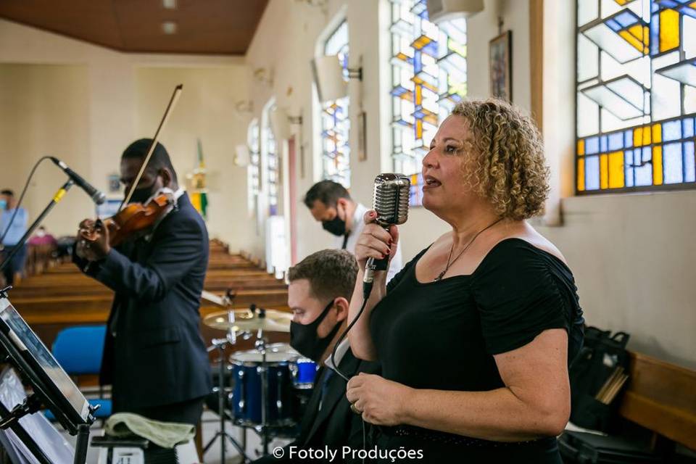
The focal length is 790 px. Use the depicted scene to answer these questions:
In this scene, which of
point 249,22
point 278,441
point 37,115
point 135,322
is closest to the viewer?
point 135,322

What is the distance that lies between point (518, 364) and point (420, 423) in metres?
0.21

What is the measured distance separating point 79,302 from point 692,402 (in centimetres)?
512

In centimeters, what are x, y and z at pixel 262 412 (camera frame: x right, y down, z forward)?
(-46, 97, 427)

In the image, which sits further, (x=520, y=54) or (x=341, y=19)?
(x=341, y=19)

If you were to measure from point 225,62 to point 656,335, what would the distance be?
15.6 m

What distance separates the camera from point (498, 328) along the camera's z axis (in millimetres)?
1318

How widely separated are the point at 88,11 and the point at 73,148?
4.77m

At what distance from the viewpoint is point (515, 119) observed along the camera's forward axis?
58.5 inches

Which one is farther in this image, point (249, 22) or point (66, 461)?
point (249, 22)

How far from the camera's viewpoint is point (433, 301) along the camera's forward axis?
4.69ft

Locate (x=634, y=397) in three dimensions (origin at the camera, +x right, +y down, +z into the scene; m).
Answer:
(1.02, 0.59, 2.83)

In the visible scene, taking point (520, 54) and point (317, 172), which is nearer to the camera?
point (520, 54)

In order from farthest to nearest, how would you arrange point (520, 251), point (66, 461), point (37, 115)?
point (37, 115) > point (66, 461) > point (520, 251)

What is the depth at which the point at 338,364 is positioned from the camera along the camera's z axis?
6.98 feet

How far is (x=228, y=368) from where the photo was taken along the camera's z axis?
18.7 ft

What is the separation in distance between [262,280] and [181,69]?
500 inches

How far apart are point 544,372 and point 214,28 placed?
48.0 ft

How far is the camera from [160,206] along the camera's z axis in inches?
124

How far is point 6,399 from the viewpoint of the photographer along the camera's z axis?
1722mm

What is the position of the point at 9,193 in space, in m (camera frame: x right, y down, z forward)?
(-5.13, -0.58, 12.02)

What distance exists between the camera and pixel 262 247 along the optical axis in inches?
571

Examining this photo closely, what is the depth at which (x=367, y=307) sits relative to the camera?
1700 millimetres
